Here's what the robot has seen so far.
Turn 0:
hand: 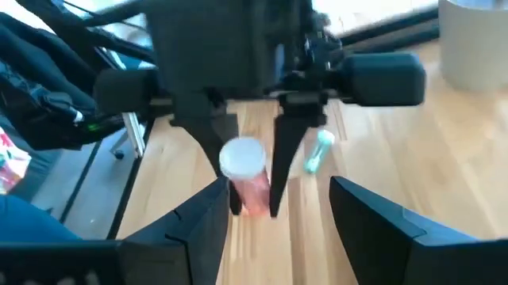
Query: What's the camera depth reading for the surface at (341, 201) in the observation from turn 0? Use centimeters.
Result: The distance between the lens and the surface at (341, 201) in the observation from turn 0 is 9.3 cm.
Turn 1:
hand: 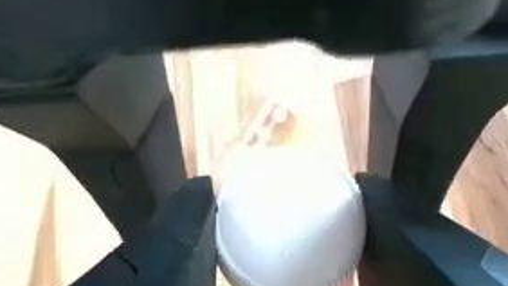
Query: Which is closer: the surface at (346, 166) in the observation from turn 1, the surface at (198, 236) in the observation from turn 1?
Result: Between the surface at (346, 166) in the observation from turn 1 and the surface at (198, 236) in the observation from turn 1, the lens is nearest to the surface at (198, 236) in the observation from turn 1.
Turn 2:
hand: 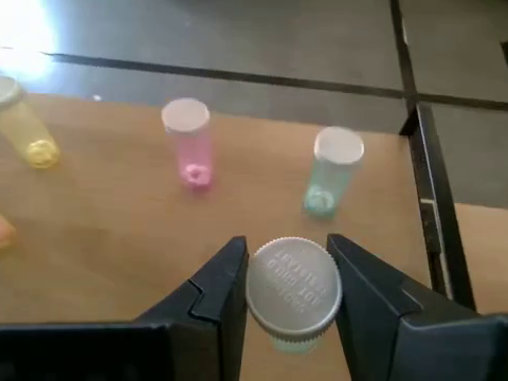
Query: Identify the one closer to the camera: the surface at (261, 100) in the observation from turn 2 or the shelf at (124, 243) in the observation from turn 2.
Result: Between the surface at (261, 100) in the observation from turn 2 and the shelf at (124, 243) in the observation from turn 2, the lens is nearest to the shelf at (124, 243) in the observation from turn 2.
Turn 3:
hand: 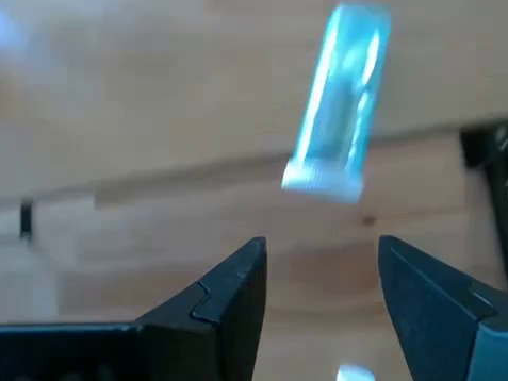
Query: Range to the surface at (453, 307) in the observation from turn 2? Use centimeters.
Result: The camera sees the surface at (453, 307) in the observation from turn 2 at a depth of 6.3 cm.
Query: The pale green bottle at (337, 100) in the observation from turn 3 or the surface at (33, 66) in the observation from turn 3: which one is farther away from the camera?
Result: Of the pale green bottle at (337, 100) in the observation from turn 3 and the surface at (33, 66) in the observation from turn 3, the one sitting further away is the surface at (33, 66) in the observation from turn 3.
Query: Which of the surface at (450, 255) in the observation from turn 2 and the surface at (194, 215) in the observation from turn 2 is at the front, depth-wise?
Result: Out of the surface at (450, 255) in the observation from turn 2 and the surface at (194, 215) in the observation from turn 2, closest to the camera is the surface at (450, 255) in the observation from turn 2.
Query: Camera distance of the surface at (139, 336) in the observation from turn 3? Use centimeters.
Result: The range from the camera to the surface at (139, 336) in the observation from turn 3 is 3.6 cm.
